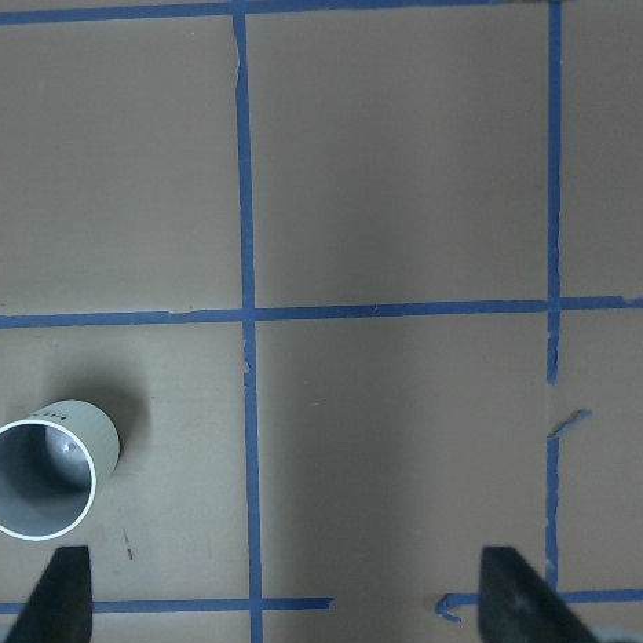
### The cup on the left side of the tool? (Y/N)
Y.

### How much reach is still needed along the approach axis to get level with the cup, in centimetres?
The approach depth from the fingertips to the cup is about 33.6 cm.

